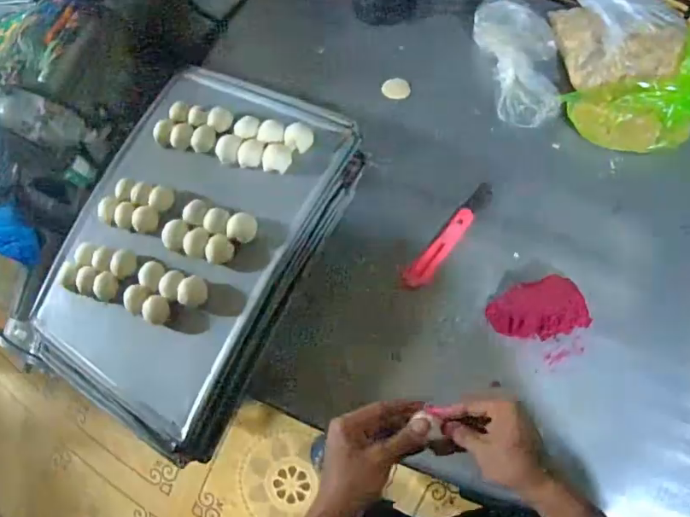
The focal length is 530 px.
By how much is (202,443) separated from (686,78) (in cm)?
85.0

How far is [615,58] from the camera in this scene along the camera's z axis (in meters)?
0.663

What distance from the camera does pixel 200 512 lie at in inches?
54.72

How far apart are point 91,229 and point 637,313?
30.09 inches

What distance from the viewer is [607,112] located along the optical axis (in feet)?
2.127

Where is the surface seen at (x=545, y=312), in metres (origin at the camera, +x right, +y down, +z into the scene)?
(0.260, 0.070, 0.649)

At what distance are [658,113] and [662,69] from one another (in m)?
0.090

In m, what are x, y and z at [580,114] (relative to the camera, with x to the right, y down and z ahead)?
(0.323, -0.209, 0.669)

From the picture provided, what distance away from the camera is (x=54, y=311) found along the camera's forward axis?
66.5 centimetres

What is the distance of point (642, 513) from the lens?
0.541 m

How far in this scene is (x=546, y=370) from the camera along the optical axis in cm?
62.4

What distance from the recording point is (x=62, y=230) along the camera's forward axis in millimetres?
840

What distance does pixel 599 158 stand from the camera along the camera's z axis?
27.21 inches

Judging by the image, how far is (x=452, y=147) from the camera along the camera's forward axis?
0.737 meters

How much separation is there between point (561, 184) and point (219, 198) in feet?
1.545

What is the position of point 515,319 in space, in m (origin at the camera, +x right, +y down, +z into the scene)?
(0.219, 0.079, 0.653)
